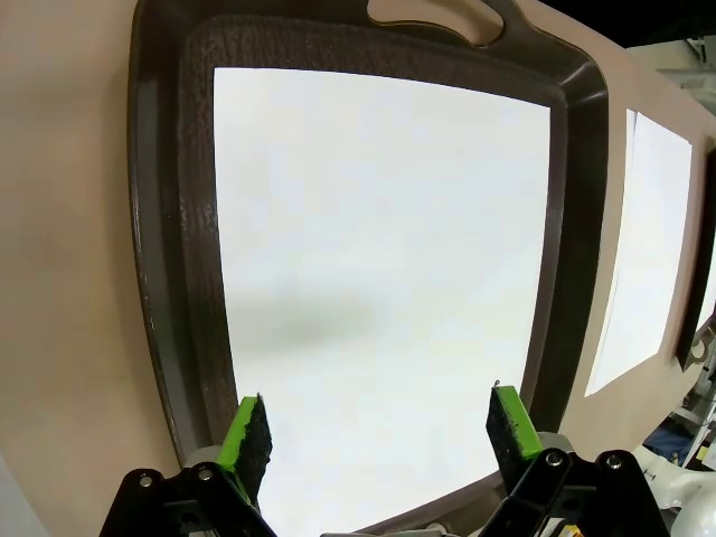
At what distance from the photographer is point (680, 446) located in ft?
5.775

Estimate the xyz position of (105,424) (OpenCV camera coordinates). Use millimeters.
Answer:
(-127, 77, 168)

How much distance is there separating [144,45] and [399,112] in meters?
0.125

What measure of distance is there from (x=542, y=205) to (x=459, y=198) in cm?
7.8

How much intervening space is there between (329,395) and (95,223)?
5.83 inches

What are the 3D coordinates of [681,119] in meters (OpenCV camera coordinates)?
(0.418, -0.196, 0.369)

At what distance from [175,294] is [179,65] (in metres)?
0.098

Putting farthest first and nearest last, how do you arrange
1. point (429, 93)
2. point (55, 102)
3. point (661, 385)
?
point (661, 385)
point (429, 93)
point (55, 102)

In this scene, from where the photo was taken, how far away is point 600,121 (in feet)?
0.786

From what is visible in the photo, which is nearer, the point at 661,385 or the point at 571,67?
the point at 571,67

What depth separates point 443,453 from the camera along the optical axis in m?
0.276

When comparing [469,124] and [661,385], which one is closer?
[469,124]

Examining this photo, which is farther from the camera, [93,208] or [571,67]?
[571,67]

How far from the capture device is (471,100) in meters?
0.211

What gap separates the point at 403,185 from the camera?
0.205 metres

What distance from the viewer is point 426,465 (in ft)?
0.893

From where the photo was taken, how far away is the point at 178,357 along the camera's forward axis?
0.559 feet

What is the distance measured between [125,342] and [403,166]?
0.531ft

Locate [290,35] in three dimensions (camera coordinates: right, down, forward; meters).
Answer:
(-0.030, -0.107, 0.159)

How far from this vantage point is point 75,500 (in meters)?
0.165

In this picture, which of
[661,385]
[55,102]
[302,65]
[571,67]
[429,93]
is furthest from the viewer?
[661,385]

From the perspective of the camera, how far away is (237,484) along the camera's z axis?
9.6cm

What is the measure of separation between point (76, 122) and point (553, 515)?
0.711ft
